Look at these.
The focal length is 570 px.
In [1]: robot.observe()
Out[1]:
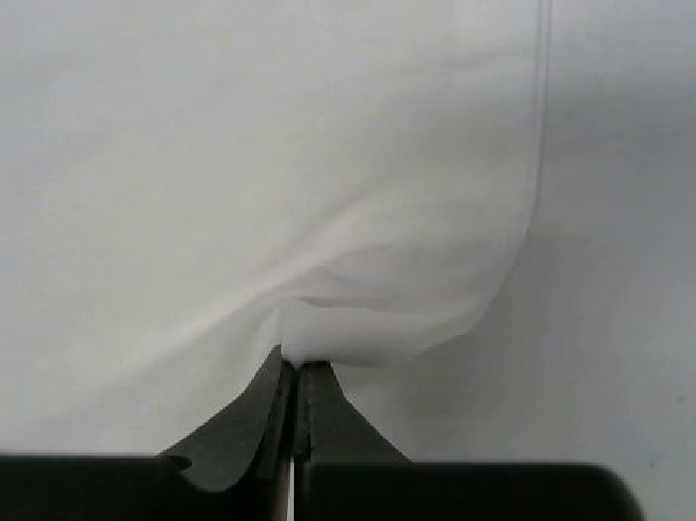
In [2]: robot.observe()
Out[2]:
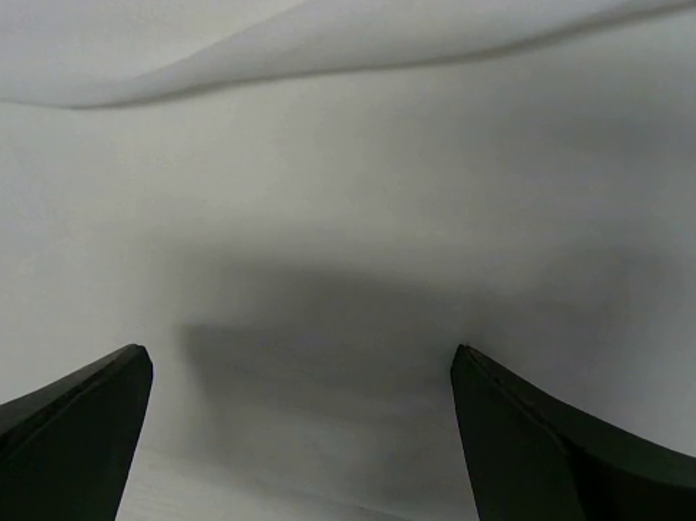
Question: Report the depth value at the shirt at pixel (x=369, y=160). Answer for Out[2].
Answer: 14.0 cm

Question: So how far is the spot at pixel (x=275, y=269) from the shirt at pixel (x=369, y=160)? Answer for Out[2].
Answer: 4.0 cm

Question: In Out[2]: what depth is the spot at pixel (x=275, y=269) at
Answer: 15.5 cm

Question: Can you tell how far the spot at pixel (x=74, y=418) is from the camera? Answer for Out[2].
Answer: 10.1 cm

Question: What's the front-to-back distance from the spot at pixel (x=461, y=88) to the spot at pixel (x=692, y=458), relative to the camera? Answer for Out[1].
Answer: 3.0 cm

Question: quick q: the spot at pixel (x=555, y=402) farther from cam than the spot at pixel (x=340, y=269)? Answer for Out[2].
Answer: No

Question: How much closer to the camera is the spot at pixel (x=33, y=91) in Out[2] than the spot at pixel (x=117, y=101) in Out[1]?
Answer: 2.8 cm

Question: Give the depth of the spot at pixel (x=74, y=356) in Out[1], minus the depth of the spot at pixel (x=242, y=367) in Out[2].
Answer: 5.6 cm

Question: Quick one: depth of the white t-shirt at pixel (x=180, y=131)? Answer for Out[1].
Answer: 18.2 cm

